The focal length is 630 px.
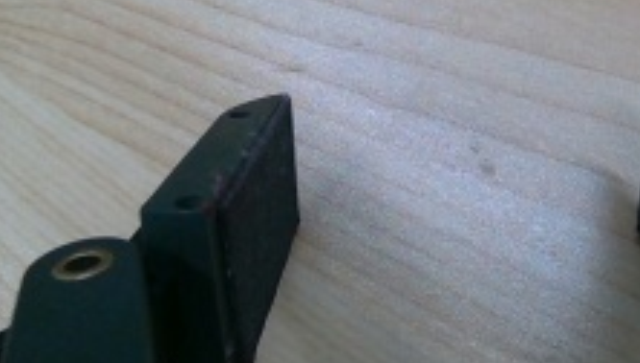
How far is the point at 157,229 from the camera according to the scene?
0.069 m

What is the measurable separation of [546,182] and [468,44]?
0.108 feet

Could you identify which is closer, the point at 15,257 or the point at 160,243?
the point at 160,243

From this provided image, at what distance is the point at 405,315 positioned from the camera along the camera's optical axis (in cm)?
10.4

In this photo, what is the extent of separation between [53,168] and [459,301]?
0.257 ft

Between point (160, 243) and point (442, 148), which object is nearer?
point (160, 243)

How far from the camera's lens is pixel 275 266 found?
0.088 m

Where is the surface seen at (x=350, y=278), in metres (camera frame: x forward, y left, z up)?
(0.108, -0.006, -0.016)

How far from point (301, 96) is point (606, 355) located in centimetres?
7.1

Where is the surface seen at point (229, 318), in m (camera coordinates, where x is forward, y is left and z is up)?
(0.072, 0.009, -0.015)

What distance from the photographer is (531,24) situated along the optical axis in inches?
4.82

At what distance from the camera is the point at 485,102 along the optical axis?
117mm

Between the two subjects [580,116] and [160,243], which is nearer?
[160,243]

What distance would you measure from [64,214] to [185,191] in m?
0.059

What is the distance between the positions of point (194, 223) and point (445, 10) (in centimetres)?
8.1

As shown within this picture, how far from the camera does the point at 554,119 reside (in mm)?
114

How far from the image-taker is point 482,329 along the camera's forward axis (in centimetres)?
10.1

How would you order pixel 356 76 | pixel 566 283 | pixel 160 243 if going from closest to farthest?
pixel 160 243 → pixel 566 283 → pixel 356 76

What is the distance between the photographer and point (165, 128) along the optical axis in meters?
0.125

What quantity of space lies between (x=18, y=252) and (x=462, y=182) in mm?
79

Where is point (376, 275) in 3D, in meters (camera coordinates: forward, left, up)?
(0.108, -0.010, -0.016)

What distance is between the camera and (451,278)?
4.15 inches

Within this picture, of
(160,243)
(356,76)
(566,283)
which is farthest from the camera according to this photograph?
(356,76)
